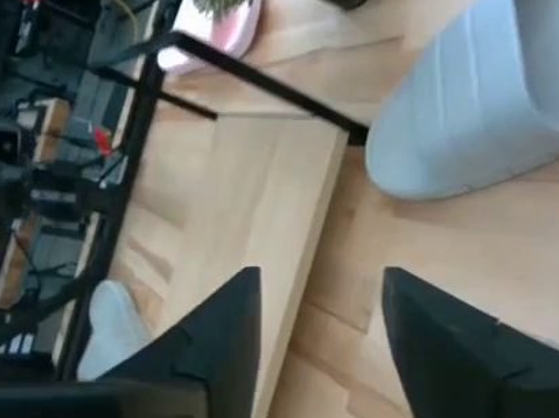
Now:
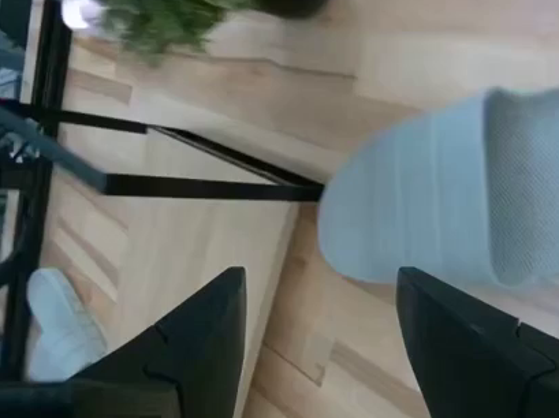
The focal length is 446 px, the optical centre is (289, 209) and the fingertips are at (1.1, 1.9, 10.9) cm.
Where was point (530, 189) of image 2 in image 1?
out of view
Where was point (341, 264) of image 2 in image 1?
[388, 181]
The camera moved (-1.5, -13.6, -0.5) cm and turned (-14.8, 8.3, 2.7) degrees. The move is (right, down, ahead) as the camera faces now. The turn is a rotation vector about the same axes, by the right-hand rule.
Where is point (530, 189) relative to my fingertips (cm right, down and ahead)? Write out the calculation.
In image 1: out of view, so can't triangulate
Depth by eye ≈ 22.9 cm
Right of the camera = (x − centre x) × depth / focal length = (530 − 289) × 22.9 / 446 = 12.4 cm
Down from the camera = (y − centre y) × depth / focal length = (189 − 209) × 22.9 / 446 = -1.0 cm
Offset = (right, down, depth) − fingertips = (12.4, -1.0, 22.9) − (1.1, 1.9, 10.9) = (11.3, -2.9, 12.0) cm
Between the fingers? no
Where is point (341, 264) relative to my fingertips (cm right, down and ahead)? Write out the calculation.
In image 1: (388, 181)
Lens distortion: small
Corrected for the turn = (388, 181) rotated by (14.8, -8.3, -2.7) degrees = (321, 59)
Disparity in y = 59 − 264 = -205 px
Pixels from centre = 59 − 209 = -150 px
Depth = (focal length × move down − pixels from centre × move ahead) / disparity = (446 × (-13.6) − (-150) × (-0.5)) / (-205) = (-6065.6 − 75) / (-205) = -6140.6 / (-205) = 30.0 cm
Right of the camera = (x − centre x) × depth / focal length = (341 − 289) × 30.0 / 446 = 3.5 cm
Down from the camera = (y − centre y) × depth / focal length = (264 − 209) × 30.0 / 446 = 3.7 cm
Offset = (right, down, depth) − fingertips = (3.5, 3.7, 30.0) − (1.1, 1.9, 10.9) = (2.4, 1.8, 19.1) cm
Between the fingers? no
